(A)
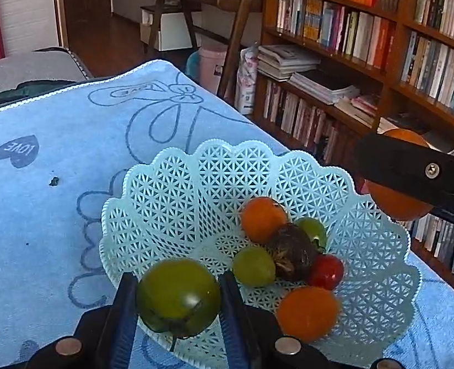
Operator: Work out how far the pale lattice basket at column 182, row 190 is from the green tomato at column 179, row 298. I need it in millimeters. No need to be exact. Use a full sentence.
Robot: The 3D distance between the pale lattice basket at column 182, row 190 and the green tomato at column 179, row 298 comes to 175 mm.
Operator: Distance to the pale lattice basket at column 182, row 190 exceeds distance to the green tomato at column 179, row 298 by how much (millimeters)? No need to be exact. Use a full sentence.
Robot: The depth gap between the green tomato at column 179, row 298 and the farther pale lattice basket at column 182, row 190 is 170 mm.
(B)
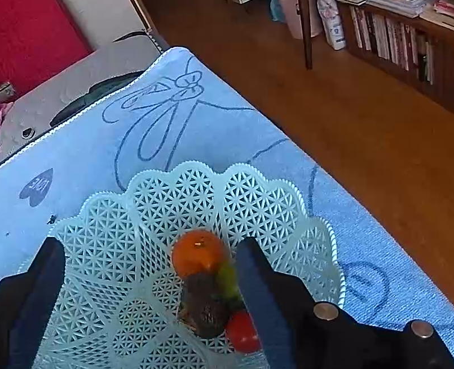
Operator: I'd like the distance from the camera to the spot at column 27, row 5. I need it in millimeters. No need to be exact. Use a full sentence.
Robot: The camera's distance to the spot at column 27, row 5 comes out to 2297 mm.
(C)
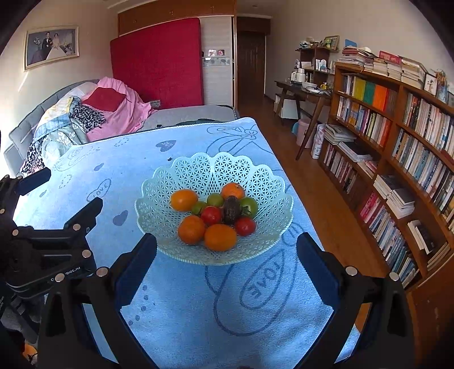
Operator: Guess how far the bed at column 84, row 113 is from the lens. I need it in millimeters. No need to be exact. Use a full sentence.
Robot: The range from the camera to the bed at column 84, row 113 is 1052 mm.
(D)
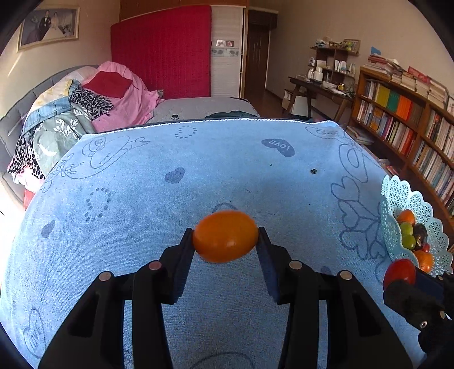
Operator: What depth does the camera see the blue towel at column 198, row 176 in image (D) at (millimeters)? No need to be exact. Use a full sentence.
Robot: From where the picture was taken, the blue towel at column 198, row 176 in image (D) is about 262 mm away.
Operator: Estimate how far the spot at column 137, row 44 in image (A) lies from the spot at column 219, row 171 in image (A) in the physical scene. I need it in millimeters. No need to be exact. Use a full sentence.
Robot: The distance from the spot at column 219, row 171 in image (A) to the spot at column 137, row 44 in image (A) is 3515 mm.
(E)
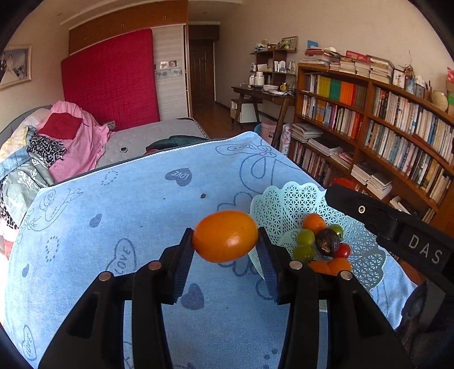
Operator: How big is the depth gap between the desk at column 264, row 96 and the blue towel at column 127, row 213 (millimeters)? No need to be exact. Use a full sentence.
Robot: The additional distance from the camera to the desk at column 264, row 96, beyond the blue towel at column 127, row 213, is 1365 mm.
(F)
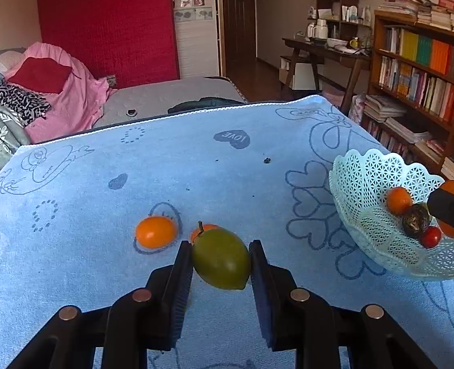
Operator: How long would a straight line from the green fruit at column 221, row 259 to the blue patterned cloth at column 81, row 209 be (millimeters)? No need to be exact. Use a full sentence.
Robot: The segment joining the green fruit at column 221, row 259 and the blue patterned cloth at column 81, row 209 has a length of 286 mm.
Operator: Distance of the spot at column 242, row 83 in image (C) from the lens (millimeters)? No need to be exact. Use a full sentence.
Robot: From where the picture was taken, the spot at column 242, row 83 in image (C) is about 4664 mm away.
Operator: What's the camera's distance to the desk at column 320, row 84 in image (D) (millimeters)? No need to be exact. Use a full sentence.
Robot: The camera depth at the desk at column 320, row 84 in image (D) is 1531 mm.
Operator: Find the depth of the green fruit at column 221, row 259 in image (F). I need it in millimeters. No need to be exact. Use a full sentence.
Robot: The range from the camera to the green fruit at column 221, row 259 in image (F) is 107 mm.
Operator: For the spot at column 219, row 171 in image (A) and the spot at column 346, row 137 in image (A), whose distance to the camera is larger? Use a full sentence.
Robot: Comparing how far the spot at column 219, row 171 in image (A) and the spot at column 346, row 137 in image (A) are from the camera, the farther is the spot at column 346, row 137 in image (A).
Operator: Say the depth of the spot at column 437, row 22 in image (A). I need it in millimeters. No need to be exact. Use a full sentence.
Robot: The estimated depth of the spot at column 437, row 22 in image (A) from the camera is 976 mm.
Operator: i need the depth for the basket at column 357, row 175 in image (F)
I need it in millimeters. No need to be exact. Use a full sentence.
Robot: The camera depth at the basket at column 357, row 175 in image (F) is 302 mm.
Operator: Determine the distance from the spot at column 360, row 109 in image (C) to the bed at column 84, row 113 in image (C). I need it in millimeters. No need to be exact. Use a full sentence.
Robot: The estimated distance from the bed at column 84, row 113 in image (C) to the spot at column 360, row 109 in image (C) is 2344 mm.
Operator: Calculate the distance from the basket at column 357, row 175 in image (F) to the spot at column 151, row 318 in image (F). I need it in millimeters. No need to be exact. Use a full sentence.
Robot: The basket at column 357, row 175 in image (F) and the spot at column 151, row 318 in image (F) are 310 mm apart.
